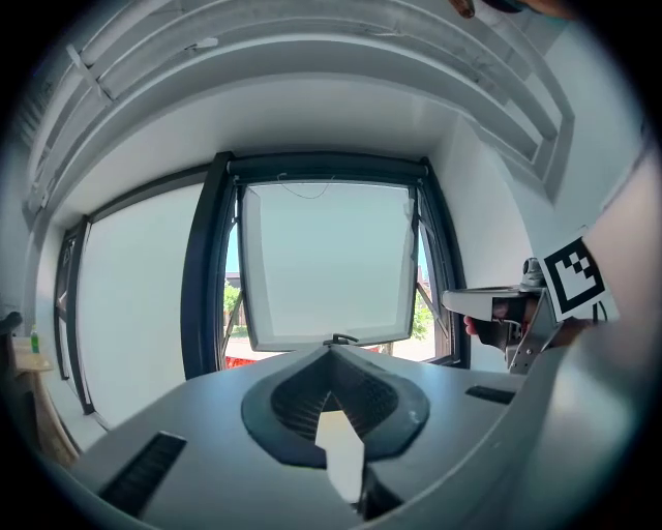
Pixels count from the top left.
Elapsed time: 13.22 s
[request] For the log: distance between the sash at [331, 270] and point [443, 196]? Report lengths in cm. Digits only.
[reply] 58.3
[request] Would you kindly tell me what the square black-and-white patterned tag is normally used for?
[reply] It is normally used to help cameras track an object's position and orientation.
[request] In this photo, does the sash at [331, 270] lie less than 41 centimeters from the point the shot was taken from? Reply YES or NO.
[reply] NO.
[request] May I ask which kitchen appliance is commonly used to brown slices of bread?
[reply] A toaster
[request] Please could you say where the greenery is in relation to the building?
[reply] The greenery is outside, beyond the window.
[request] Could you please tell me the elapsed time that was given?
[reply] The elapsed time given was 13.22 s.
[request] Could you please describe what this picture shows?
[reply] This is a fisheye view from a gripper-mounted camera in a bright, pale-walled room, with dark-framed openings ahead and a hand-held device bearing a black-and-white marker on the right.
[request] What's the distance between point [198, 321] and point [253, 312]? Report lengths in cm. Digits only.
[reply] 31.5
